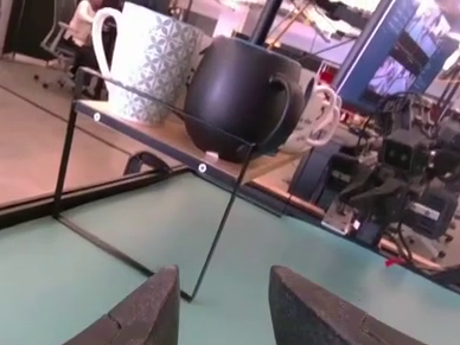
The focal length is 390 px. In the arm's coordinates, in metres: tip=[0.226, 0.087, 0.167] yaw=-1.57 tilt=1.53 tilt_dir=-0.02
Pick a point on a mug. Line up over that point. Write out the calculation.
Mug: at (157, 40)
Spot straight below the gripper: below the image
Gap right in the image ≈ -0.064 m
Gap up in the image ≈ 0.300 m
Image right, in the arm's axes = (cos(yaw), sin(yaw)) = (cos(-1.57), sin(-1.57)) = (0.001, -1.000)
Image up, in the arm's axes = (-sin(yaw), cos(yaw)) = (1.000, 0.001)
Move = gap right × image right + gap up × image up = -0.064 × (0.001, -1.000) + 0.300 × (1.000, 0.001) = (0.300, 0.064) m
New position = tip + move = (0.226, 0.087) + (0.300, 0.064) = (0.526, 0.151) m
Length of the move = √(0.300² + 0.064²) = 0.307 m
Already lined up (within 0.02 m)? 0.307 ≥ 0.02, so no
